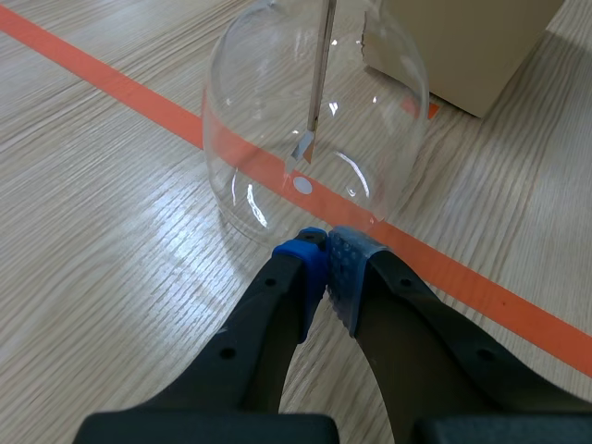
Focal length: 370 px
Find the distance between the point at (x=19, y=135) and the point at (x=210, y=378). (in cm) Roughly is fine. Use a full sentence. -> The distance from the point at (x=19, y=135) to the point at (x=210, y=378) is 21 centimeters.
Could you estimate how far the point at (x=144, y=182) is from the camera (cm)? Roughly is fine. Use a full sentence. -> Measured from the camera, the point at (x=144, y=182) is 19 centimeters away.
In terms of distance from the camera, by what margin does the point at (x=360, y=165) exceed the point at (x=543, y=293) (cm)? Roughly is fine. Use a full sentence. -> From the camera, the point at (x=360, y=165) is more distant than the point at (x=543, y=293) by 4 centimeters.
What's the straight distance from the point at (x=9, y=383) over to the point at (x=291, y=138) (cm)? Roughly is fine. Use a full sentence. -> From the point at (x=9, y=383) to the point at (x=291, y=138) it is 19 centimeters.
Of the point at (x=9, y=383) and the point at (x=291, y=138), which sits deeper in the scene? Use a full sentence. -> Of the pair the point at (x=9, y=383) and the point at (x=291, y=138), the one farther out is the point at (x=291, y=138).
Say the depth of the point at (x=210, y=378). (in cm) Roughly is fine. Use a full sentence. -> Looking through the camera, the point at (x=210, y=378) is about 7 centimeters away.
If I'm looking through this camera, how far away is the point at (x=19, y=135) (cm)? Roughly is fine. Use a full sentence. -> The depth of the point at (x=19, y=135) is 20 centimeters.
